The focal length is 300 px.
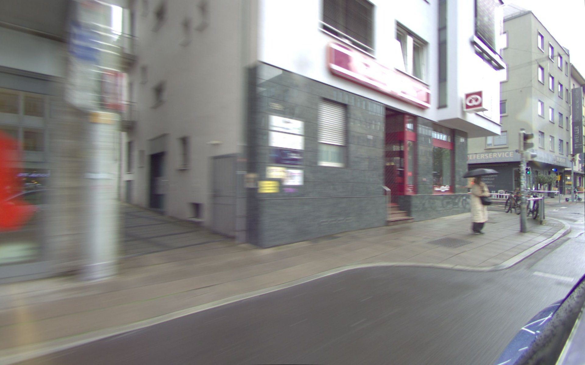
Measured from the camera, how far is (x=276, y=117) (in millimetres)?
6949

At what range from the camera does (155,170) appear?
13179mm

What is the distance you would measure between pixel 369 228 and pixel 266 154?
12.9 feet

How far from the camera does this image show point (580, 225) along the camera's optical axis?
1118cm

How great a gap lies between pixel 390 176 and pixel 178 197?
749 centimetres

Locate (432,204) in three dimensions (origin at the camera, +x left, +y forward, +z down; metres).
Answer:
(-5.61, 11.79, 0.97)

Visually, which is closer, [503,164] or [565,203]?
[565,203]

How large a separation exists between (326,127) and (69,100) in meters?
51.6

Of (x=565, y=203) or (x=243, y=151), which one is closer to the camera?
(x=243, y=151)

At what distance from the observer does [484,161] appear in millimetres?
30245

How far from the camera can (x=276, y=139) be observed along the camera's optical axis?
6948mm

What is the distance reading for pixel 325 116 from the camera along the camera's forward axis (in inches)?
323

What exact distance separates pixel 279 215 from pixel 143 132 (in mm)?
9856

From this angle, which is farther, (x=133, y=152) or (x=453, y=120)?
(x=133, y=152)

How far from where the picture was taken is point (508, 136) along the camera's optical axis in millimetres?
29070

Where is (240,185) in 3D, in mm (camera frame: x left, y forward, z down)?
(1123, 7130, 156)

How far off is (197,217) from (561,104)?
4136 centimetres

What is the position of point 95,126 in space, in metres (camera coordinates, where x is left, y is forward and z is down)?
(2.76, 4.33, -0.72)

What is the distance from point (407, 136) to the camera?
1113 cm

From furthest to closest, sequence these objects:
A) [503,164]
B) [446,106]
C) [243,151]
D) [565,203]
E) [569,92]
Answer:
[569,92], [503,164], [565,203], [446,106], [243,151]

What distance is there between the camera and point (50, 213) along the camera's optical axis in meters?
4.36

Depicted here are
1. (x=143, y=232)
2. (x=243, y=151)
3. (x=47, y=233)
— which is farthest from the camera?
(x=143, y=232)

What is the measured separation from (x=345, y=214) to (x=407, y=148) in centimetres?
443
